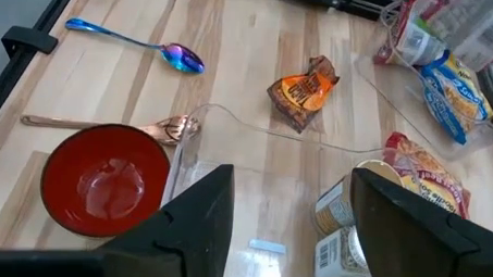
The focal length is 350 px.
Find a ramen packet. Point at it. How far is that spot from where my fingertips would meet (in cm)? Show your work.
Where the fingertips would meet: pixel (295, 181), depth ~ 10.9 cm
Ramen packet: pixel (458, 104), depth ~ 55.7 cm
Ahead = object depth - fingertip depth = 55.7 - 10.9 = 44.8 cm
Right of the fingertips ~ 30.2 cm
Down from the fingertips ~ -4.4 cm
Straight-line distance = sqrt(ahead**2 + right**2 + down**2) = sqrt(44.8**2 + 30.2**2 + (-4.4)**2) = 54.2 cm
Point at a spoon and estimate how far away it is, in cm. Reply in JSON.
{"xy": [180, 55], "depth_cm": 49.5}
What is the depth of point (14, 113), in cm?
40.8
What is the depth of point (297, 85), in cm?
51.8
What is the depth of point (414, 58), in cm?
59.8
